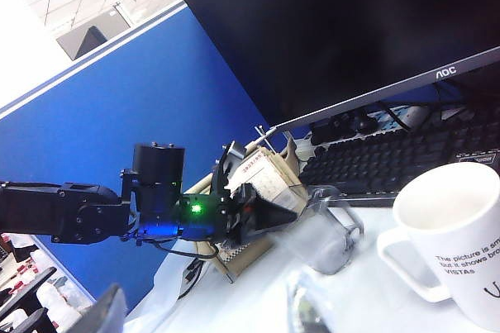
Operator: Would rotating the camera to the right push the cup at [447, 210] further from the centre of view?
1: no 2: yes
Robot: 1: no
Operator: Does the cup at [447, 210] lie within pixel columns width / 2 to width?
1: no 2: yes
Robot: 2: yes
